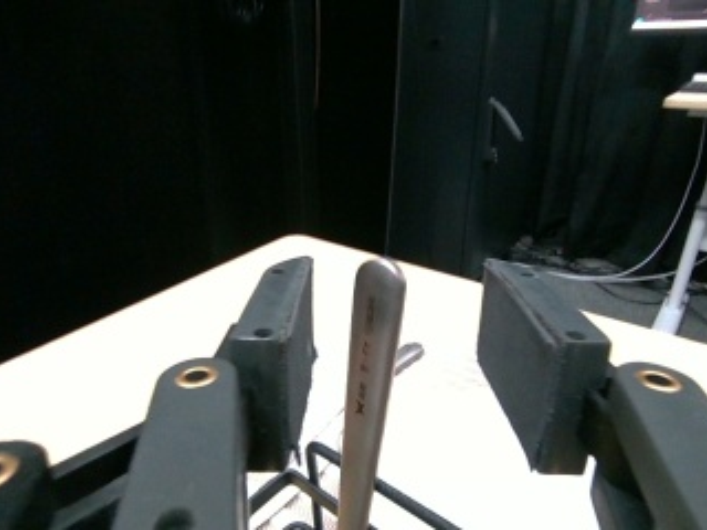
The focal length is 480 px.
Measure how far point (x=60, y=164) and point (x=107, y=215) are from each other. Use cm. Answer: 15.6 cm
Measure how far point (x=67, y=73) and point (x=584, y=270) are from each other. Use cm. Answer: 179.6 cm
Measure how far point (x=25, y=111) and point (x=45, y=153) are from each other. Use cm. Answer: 8.9 cm
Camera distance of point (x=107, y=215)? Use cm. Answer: 116.0 cm
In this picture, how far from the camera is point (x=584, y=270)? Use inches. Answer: 73.9 in
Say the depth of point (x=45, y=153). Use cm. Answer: 102.1 cm
